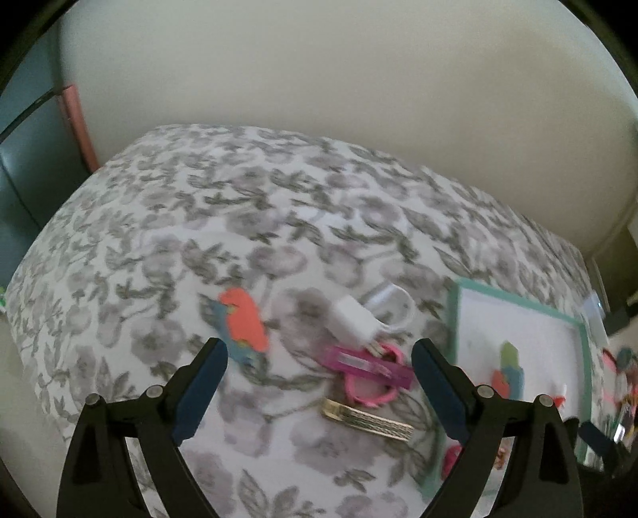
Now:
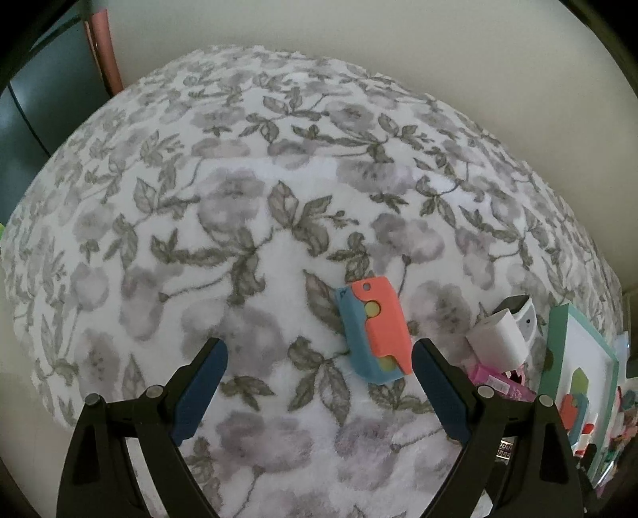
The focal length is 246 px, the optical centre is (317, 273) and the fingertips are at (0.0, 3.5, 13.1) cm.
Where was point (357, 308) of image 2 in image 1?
[222, 310]
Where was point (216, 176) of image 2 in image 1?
[153, 241]
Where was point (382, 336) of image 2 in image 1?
[236, 326]
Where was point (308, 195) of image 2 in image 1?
[206, 245]
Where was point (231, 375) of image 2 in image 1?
[156, 361]
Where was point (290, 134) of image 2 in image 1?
[202, 203]
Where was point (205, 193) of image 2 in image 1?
[146, 253]
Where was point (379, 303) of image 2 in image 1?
[236, 304]
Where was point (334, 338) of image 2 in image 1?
[215, 333]
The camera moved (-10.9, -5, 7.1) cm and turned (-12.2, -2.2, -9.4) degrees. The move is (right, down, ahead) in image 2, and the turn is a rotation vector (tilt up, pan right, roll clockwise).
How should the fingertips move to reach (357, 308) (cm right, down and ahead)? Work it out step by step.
In image 1: (222, 310)
Lens distortion: too large to triangulate
Estimated depth ≈ 15.5 cm
Right of the camera = (x - centre x) * depth / focal length = (357 - 317) * 15.5 / 246 = 2.5 cm
Down from the camera = (y - centre y) * depth / focal length = (308 - 273) * 15.5 / 246 = 2.2 cm
Offset = (right, down, depth) - fingertips = (2.5, 2.2, 15.5) - (0.0, 3.5, 13.1) = (2.5, -1.3, 2.4) cm
Would closing now pinch that exact spot? no
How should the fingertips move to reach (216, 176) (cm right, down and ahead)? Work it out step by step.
In image 1: (153, 241)
Lens distortion: too large to triangulate
Estimated depth ≈ 20.3 cm
Right of the camera ≈ -9.5 cm
Down from the camera ≈ -9.1 cm
Offset = (right, down, depth) - fingertips = (-9.5, -9.1, 20.3) - (0.0, 3.5, 13.1) = (-9.5, -12.6, 7.2) cm
Would closing now pinch that exact spot? no
